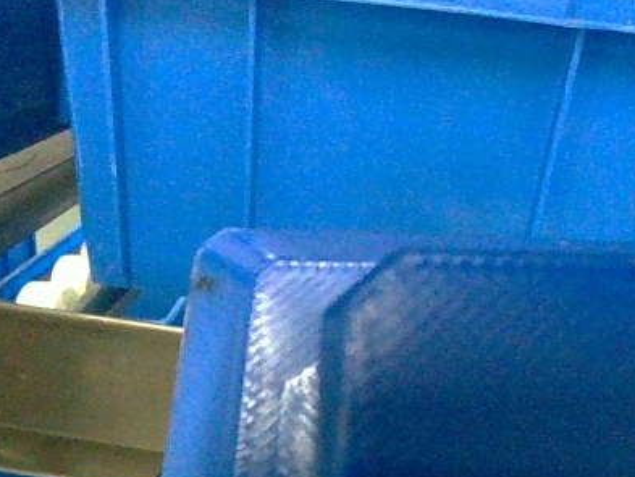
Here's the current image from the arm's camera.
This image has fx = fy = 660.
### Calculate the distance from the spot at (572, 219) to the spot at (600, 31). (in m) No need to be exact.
0.08 m.

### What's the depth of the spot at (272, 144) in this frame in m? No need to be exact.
0.30 m.

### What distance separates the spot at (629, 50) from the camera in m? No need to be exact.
0.27 m.

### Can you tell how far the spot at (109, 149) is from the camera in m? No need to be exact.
0.32 m.

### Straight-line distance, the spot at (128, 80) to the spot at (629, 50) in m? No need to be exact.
0.22 m.

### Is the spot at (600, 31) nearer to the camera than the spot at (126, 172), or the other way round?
The spot at (600, 31).

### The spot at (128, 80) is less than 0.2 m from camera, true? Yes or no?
No.

